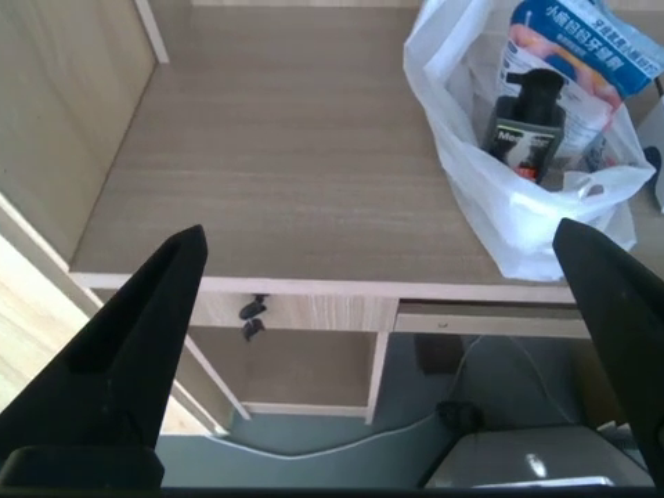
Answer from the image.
**Question:** From where the camera stands, is the spot at pixel (447, 432) or the spot at pixel (60, 209) closer?
**Answer:** the spot at pixel (60, 209)

**Question:** how far away is the spot at pixel (242, 246) from the spot at pixel (447, 432)
**Answer:** 775 mm

**Question:** Which is at a greater distance from the camera, the spot at pixel (133, 112) or the spot at pixel (631, 180)?
**Answer:** the spot at pixel (133, 112)

**Question:** From this vantage point, how far off is the spot at pixel (251, 101)?
**Answer:** 559 mm

**Question:** Where along the depth axis is the spot at pixel (484, 288), counting from the camera?
**Answer:** 415 mm

